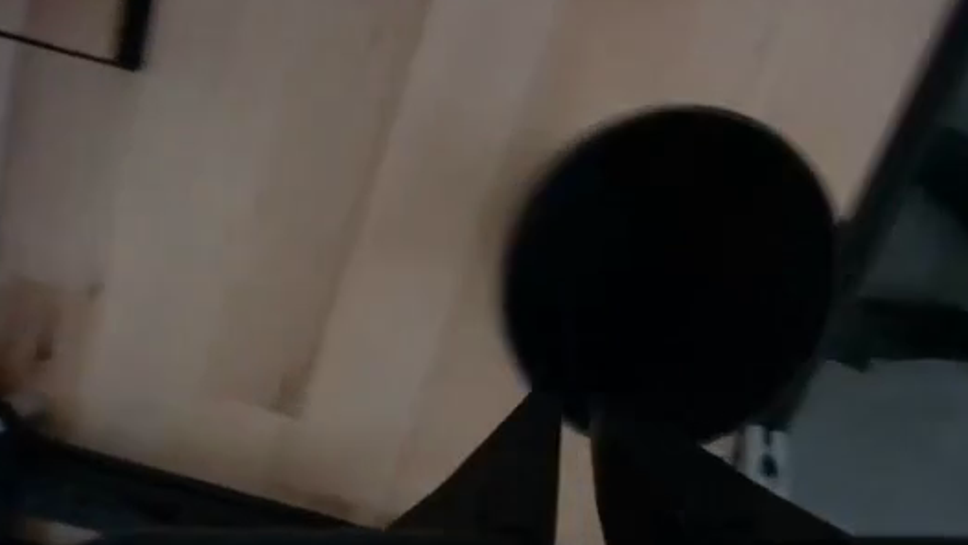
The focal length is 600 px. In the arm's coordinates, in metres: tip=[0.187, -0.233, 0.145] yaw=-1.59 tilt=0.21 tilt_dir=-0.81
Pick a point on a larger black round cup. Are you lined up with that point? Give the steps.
Larger black round cup: pixel (698, 181)
Going straight down, the gripper lands at: (493, 288)
Error right in the picture ≈ 0.031 m
Error up in the picture ≈ 0.044 m
Picture right, in the arm's axes = (cos(yaw), sin(yaw)) = (cos(-1.59), sin(-1.59)) = (-0.019, -1.000)
Picture up, in the arm's axes = (-sin(yaw), cos(yaw)) = (1.000, -0.019)
Move = error right * picture right + error up * picture up = 0.031 * (-0.019, -1.000) + 0.044 * (1.000, -0.019) = (0.043, -0.032) m
Goal = tip + move = (0.187, -0.233) + (0.043, -0.032) = (0.230, -0.265) m
Distance to move = sqrt(0.043^2 + (-0.032)^2) = 0.054 m
Lined up (within 0.02 m)? 0.054 >= 0.02, so no
